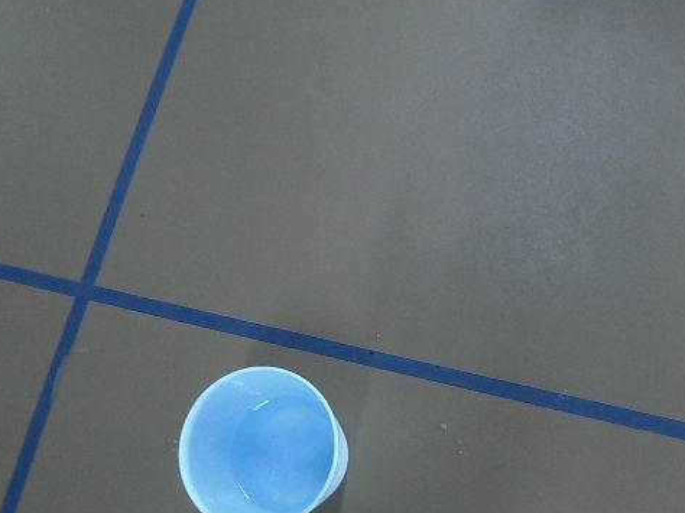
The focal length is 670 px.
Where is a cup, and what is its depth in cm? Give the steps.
Pixel: (262, 438)
Opposite edges: (194, 501), (323, 398)
Size in pixels = sqrt((323 - 194)**2 + (501 - 398)**2) = 165 px
Real size ~ 9.5 cm
Depth = focal length * real size / size in pixels = 670 * 9.5 / 165 = 38.6 cm
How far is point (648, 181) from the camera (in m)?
0.42
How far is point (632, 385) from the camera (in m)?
0.40
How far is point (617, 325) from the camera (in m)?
0.41
